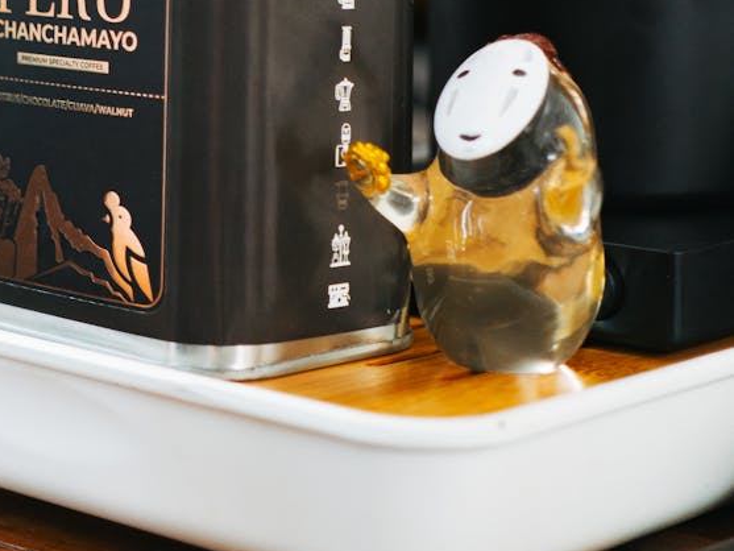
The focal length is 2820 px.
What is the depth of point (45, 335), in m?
0.65
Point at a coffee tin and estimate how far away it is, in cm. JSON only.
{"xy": [185, 81], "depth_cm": 62.1}
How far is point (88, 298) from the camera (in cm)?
63.8
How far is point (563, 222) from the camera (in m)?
0.61
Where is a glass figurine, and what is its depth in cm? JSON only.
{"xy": [500, 211], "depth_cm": 61.3}
